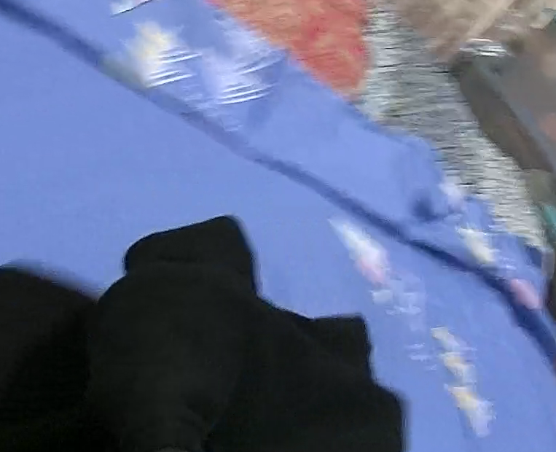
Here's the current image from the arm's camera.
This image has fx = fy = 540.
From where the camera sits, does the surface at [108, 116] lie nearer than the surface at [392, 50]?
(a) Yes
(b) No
(a)
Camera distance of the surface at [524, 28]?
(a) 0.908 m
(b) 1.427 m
(b)
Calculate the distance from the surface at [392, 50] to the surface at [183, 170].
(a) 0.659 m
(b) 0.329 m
(a)
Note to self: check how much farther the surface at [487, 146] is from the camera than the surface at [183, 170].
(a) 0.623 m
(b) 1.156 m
(a)
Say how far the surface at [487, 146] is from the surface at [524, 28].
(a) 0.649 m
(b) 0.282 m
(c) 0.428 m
(a)
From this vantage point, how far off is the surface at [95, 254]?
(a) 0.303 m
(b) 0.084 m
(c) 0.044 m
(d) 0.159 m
(a)
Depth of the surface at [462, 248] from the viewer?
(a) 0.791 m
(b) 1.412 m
(a)
